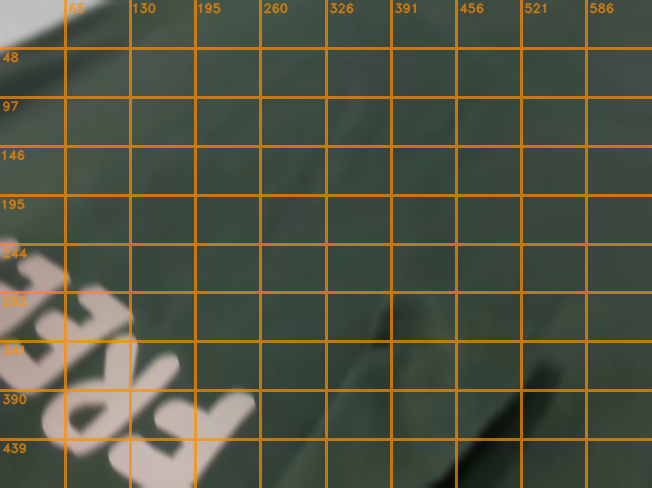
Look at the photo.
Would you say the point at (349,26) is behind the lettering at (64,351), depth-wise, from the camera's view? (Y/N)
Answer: Y
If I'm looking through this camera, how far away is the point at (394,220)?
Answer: ~36.1 cm
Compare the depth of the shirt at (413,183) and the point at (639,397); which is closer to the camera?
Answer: the point at (639,397)
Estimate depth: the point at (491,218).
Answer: ~35.4 cm
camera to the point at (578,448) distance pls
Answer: ~25.4 cm
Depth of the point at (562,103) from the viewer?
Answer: ~42.4 cm
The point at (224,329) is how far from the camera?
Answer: ~31.7 cm
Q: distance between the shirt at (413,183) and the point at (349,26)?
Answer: ~18.7 cm
